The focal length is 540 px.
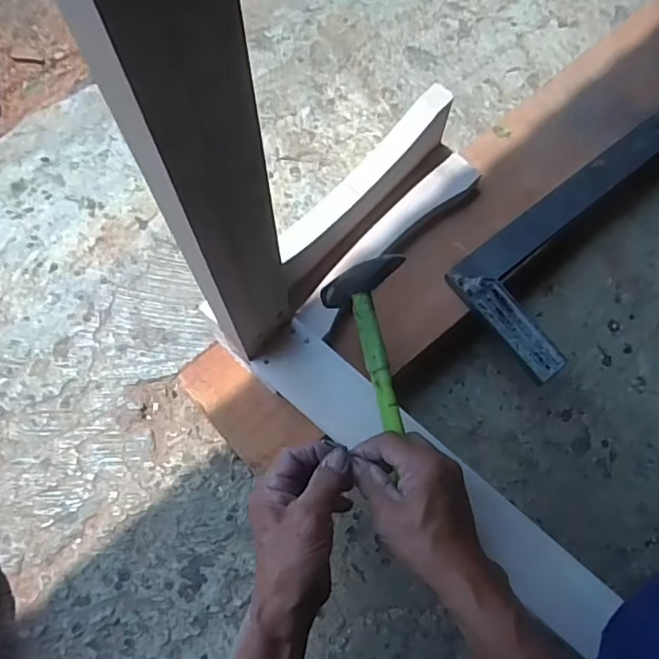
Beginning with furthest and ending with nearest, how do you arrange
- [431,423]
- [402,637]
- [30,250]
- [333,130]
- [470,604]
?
[333,130] > [30,250] > [431,423] > [402,637] > [470,604]

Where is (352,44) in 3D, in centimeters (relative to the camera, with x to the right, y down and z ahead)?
(3.6, -37.1, 78.8)

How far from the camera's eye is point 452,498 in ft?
1.260

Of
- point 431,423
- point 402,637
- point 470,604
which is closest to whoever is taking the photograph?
point 470,604

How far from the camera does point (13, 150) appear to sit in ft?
2.504

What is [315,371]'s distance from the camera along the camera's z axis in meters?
0.516

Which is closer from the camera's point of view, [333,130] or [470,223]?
[470,223]

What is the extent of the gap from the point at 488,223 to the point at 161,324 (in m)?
0.386

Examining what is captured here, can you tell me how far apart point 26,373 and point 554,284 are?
61.9 cm

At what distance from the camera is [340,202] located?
54.4 cm

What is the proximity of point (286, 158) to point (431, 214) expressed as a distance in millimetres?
220

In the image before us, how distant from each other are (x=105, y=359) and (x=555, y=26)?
748 millimetres

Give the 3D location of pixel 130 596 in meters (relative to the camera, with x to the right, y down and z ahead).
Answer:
(-0.202, 0.275, 0.531)

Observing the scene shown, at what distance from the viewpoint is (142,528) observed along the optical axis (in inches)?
21.87

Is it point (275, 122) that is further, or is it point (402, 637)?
point (275, 122)

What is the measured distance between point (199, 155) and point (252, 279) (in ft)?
0.438

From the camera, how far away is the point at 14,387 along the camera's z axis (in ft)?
2.003

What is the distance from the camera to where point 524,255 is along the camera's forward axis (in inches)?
23.54

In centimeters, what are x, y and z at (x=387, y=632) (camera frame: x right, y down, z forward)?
(6.1, 31.7, 51.8)

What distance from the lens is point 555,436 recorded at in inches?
23.38

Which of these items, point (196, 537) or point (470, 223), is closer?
point (196, 537)

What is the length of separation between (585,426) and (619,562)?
0.155 meters

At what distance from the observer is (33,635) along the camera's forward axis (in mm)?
519
